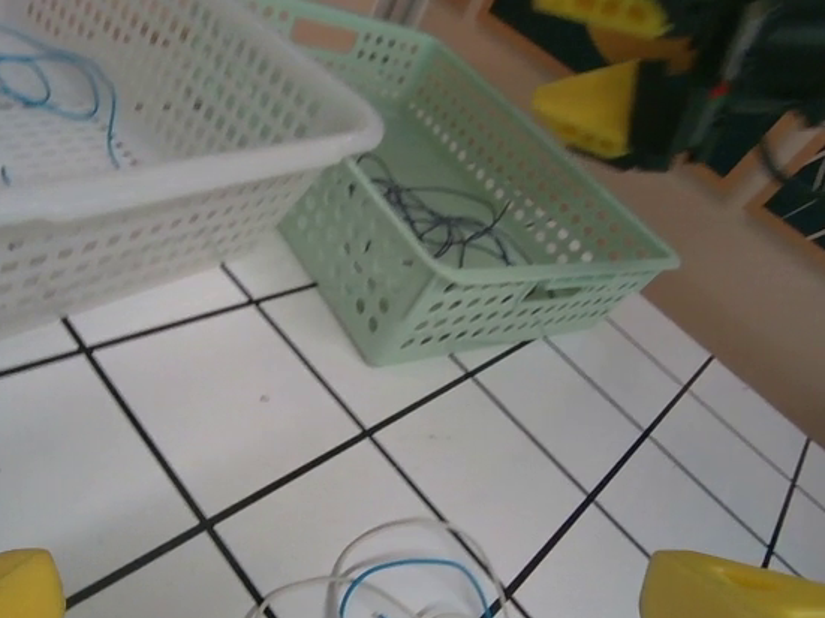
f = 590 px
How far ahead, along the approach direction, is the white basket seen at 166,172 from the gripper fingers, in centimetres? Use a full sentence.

The approach-axis offset between the TCP and the white basket seen at 166,172 is 14.0 cm.

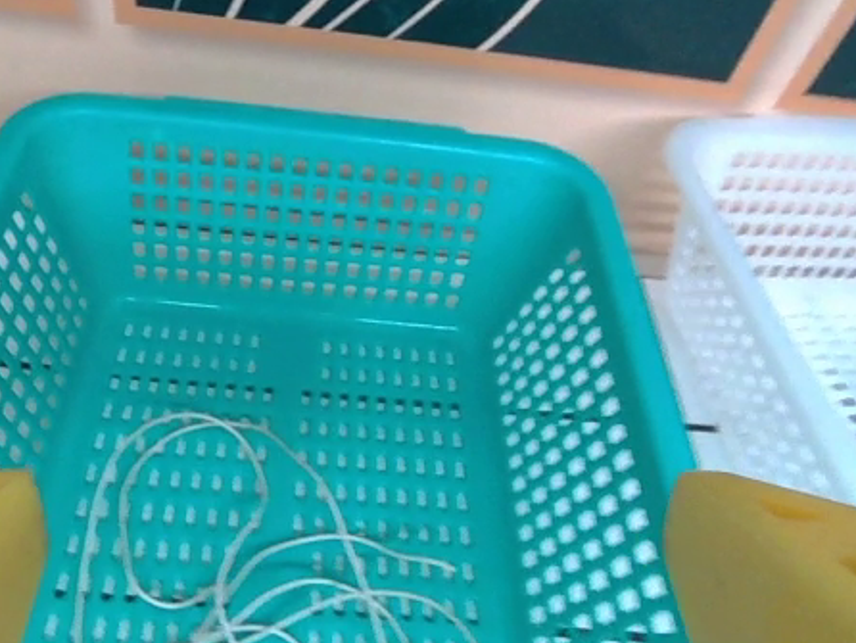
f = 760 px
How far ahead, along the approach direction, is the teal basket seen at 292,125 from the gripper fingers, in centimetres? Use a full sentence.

The approach-axis offset between the TCP and the teal basket seen at 292,125 is 25.5 cm.

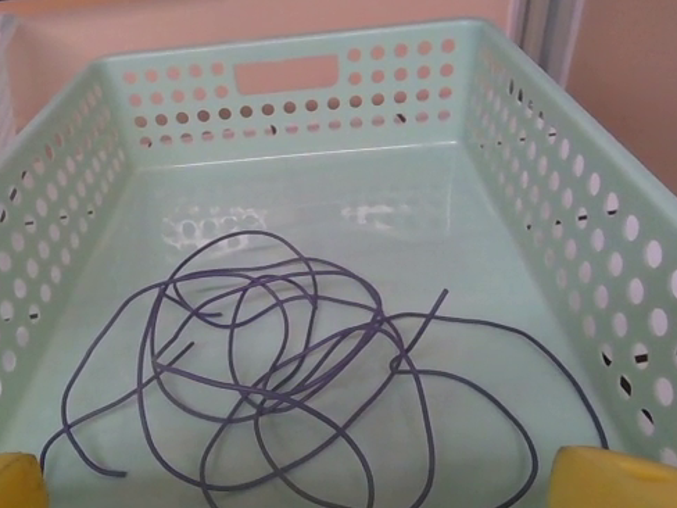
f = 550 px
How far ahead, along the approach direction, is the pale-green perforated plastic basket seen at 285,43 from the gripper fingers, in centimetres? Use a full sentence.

The approach-axis offset between the TCP and the pale-green perforated plastic basket seen at 285,43 is 29.2 cm.

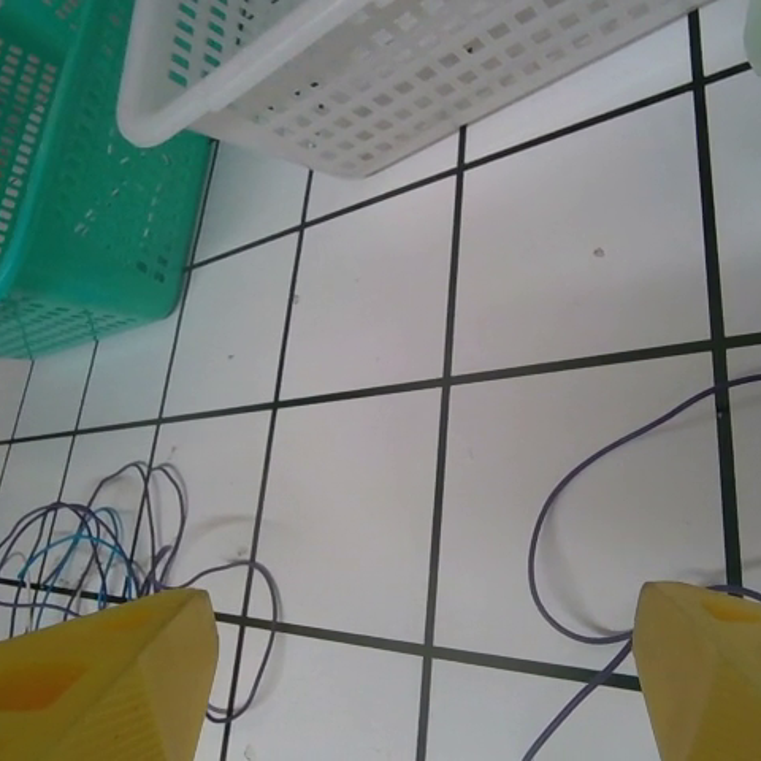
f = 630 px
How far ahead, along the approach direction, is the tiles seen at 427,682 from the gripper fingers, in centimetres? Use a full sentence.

The approach-axis offset between the TCP and the tiles seen at 427,682 is 8.0 cm.

